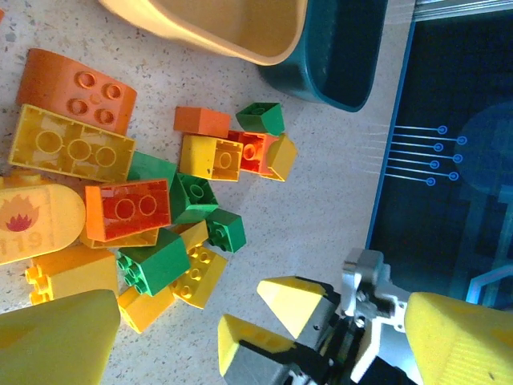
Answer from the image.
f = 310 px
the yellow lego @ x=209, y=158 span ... 1.9 inches
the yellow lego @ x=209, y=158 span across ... 1.2 inches
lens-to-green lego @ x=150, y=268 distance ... 8.7 inches
